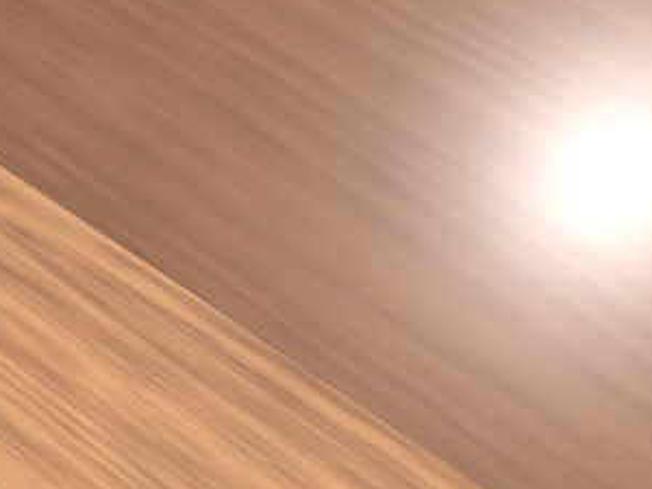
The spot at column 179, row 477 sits 5.7 inches from the camera.
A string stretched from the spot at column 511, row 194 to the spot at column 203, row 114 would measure 2.5 inches.
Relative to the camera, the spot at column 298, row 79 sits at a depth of 6.2 inches.
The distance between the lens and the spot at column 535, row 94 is 6.0 inches.
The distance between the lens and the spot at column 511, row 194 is 5.9 inches.
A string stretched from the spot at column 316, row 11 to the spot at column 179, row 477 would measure 3.9 inches.
